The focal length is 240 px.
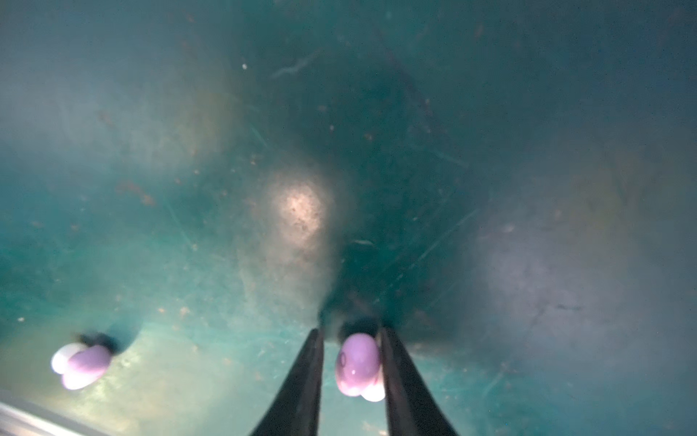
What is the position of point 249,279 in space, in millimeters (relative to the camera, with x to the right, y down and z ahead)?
(-39, 30, 95)

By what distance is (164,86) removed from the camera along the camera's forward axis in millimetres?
72

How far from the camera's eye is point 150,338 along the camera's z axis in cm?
11.8

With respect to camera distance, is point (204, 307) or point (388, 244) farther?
point (204, 307)

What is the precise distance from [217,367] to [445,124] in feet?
0.466

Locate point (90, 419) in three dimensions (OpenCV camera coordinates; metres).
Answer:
(-0.170, 0.136, 0.160)

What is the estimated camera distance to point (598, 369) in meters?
0.086

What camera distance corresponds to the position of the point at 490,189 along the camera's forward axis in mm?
69

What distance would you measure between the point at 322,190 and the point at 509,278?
66 mm

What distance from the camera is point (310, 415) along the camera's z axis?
0.061 meters

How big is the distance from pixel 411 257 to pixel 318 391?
4.4cm

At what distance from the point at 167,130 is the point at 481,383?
14.3cm

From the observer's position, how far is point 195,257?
95mm

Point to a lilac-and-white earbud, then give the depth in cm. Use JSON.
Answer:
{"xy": [358, 364], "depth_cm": 8.4}

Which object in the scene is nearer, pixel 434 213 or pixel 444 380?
pixel 434 213

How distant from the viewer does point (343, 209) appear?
0.256 ft

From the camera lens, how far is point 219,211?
0.280ft

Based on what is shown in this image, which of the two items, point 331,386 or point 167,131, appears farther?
point 331,386
